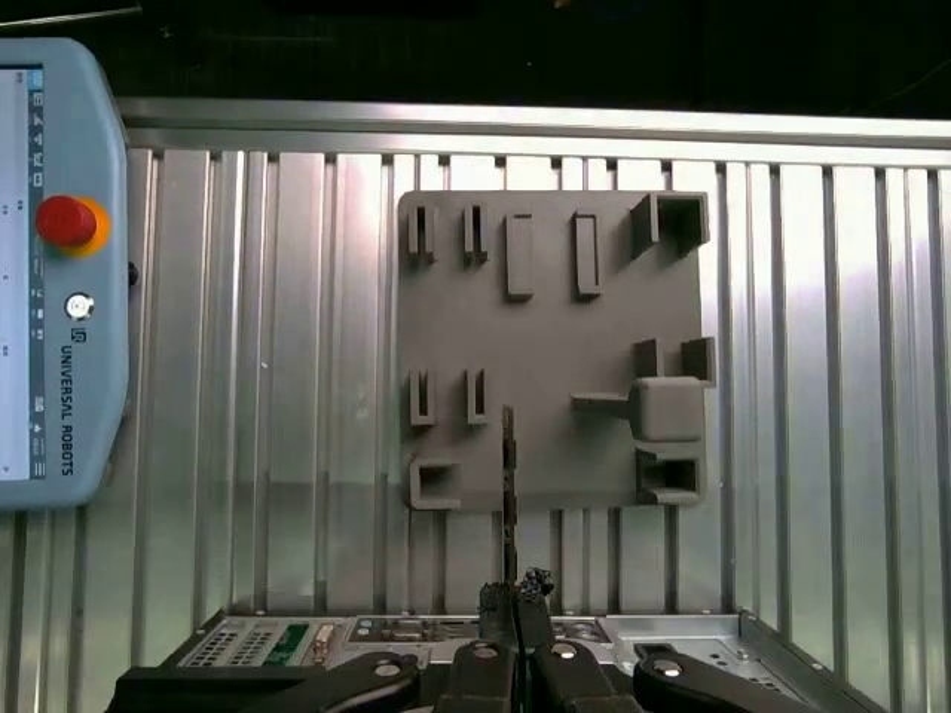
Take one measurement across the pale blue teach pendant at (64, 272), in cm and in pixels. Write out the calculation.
True size ≈ 29.2 cm
Edges: (64, 39), (64, 507)
Size in pixels = 507 - 39 = 468 px
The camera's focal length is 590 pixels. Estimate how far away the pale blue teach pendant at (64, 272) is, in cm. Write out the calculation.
Depth = focal length · true size / size in pixels = 590 · 29.2 / 468 = 36.8 cm
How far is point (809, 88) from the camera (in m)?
1.26
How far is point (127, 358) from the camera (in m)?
0.36
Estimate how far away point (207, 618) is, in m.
0.39
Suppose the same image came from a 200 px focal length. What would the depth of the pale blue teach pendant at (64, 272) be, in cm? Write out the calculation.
Depth = focal length · true size / size in pixels = 200 · 29.2 / 468 = 12.5 cm
